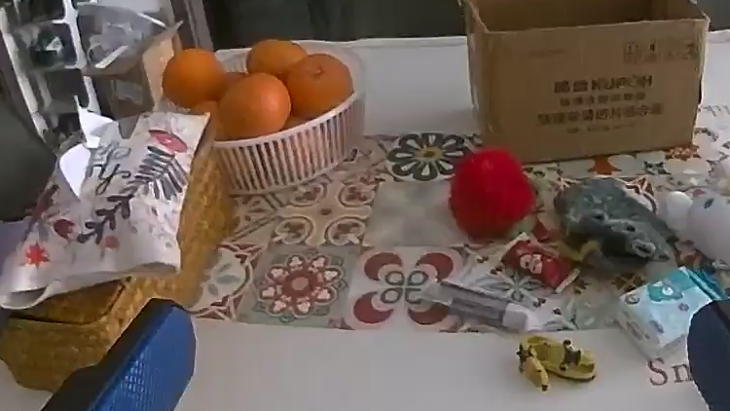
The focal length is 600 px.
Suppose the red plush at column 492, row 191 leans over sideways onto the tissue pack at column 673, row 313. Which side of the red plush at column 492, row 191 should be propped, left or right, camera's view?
Right
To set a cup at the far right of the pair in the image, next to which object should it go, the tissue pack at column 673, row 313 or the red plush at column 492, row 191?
The tissue pack
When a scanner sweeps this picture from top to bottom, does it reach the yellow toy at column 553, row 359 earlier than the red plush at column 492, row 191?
No
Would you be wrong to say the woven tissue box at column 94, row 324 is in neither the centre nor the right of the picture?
No
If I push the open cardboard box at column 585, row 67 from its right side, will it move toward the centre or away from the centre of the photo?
Toward the centre
